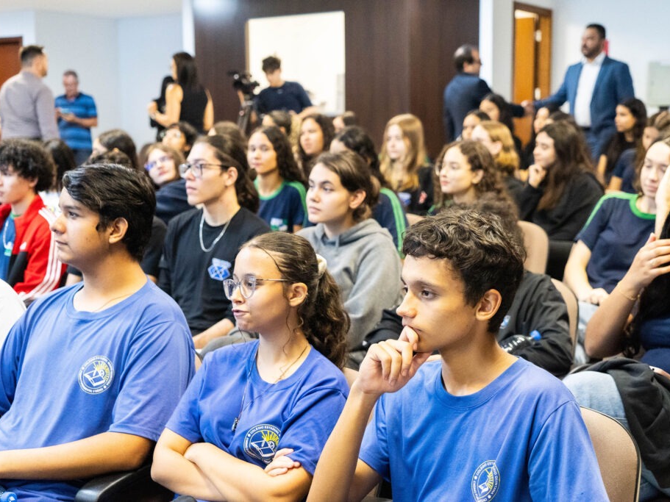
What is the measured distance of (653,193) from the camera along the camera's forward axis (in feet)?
10.0

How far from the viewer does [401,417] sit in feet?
4.80

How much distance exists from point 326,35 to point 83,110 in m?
2.78

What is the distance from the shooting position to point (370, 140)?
180 inches

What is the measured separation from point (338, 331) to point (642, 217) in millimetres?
1771

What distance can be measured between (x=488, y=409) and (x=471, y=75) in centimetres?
616

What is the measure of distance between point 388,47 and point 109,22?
6727 millimetres

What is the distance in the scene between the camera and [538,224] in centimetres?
431

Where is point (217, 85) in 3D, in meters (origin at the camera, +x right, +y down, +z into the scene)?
(-1.40, -1.97, 9.70)

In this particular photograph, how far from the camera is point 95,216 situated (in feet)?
6.43

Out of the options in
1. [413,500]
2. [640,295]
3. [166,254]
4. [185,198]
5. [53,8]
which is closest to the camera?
[413,500]

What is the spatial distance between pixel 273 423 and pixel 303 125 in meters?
4.07

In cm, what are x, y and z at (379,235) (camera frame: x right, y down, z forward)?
(16, -6, 290)

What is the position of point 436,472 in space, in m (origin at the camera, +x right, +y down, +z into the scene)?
(0.17, 0.38, 1.39)

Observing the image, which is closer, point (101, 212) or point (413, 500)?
point (413, 500)

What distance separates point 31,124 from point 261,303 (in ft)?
18.8

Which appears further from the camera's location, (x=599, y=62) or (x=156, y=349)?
(x=599, y=62)

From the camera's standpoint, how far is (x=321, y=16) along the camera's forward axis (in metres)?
8.96

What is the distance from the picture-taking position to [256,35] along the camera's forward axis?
950 centimetres

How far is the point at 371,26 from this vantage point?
8.57 meters

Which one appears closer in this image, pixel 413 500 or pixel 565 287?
pixel 413 500

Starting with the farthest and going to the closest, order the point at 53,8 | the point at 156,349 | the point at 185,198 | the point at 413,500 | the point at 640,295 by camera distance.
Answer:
the point at 53,8, the point at 185,198, the point at 640,295, the point at 156,349, the point at 413,500

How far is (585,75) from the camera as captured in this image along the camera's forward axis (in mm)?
7155
